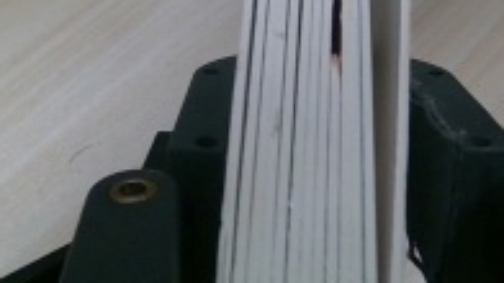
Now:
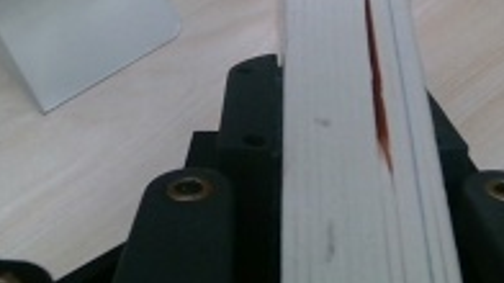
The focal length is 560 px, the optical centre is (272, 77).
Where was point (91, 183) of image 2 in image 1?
out of view
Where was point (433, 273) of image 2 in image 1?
moved
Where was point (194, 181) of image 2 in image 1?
on the gripper
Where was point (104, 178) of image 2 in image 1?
out of view
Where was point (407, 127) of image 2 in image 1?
moved
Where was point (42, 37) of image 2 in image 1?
out of view
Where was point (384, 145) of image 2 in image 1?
moved
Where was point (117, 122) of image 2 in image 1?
out of view
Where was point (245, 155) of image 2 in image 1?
on the gripper
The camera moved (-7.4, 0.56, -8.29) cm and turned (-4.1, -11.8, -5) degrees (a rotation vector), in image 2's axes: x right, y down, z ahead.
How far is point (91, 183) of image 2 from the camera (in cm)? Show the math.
Match in image 1: out of view, so can't triangulate
Estimated depth ≈ 26.3 cm
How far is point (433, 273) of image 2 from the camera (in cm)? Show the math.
Match in image 1: it moved, so can't triangulate
Estimated depth ≈ 6.4 cm
